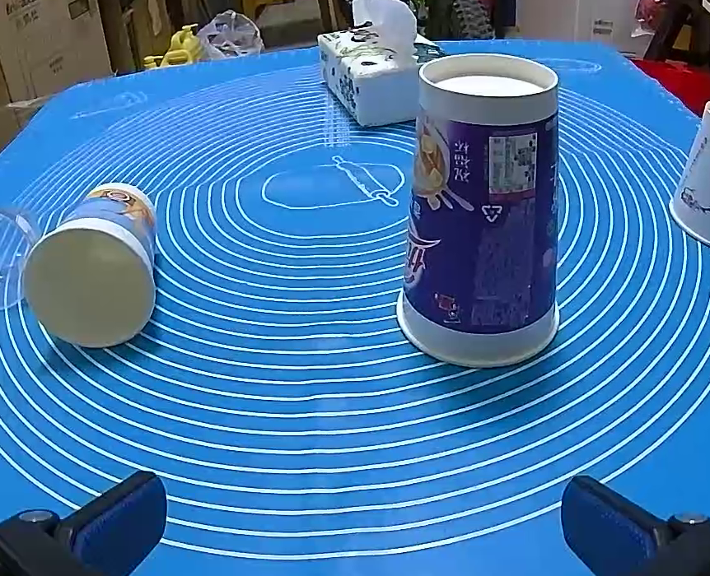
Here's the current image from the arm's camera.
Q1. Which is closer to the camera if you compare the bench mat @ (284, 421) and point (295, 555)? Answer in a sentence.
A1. When the bench mat @ (284, 421) and point (295, 555) are compared by distance to the camera, the closer is point (295, 555).

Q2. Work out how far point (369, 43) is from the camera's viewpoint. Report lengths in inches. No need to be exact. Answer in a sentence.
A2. Point (369, 43) lies at roughly 20 inches from the camera.

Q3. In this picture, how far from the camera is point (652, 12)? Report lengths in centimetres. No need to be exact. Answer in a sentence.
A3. The camera sees point (652, 12) at a depth of 124 centimetres.

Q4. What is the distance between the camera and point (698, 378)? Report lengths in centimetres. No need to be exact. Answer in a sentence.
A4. Measured from the camera, point (698, 378) is 26 centimetres away.

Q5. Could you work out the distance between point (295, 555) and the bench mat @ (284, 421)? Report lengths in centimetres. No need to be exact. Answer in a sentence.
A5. The vector from point (295, 555) to the bench mat @ (284, 421) has a length of 7 centimetres.

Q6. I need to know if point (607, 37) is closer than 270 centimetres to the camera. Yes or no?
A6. yes

